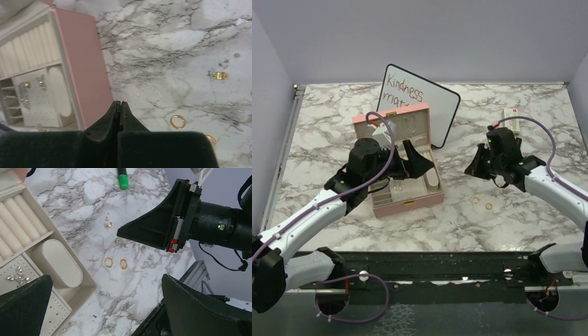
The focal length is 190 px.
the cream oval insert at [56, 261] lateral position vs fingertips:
left: 3 inches
